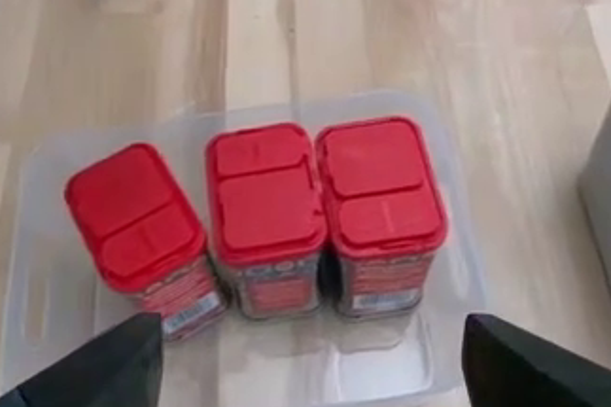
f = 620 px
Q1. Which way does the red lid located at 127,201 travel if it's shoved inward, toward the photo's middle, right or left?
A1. right

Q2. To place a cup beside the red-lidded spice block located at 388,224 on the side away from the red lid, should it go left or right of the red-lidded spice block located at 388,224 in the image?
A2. right

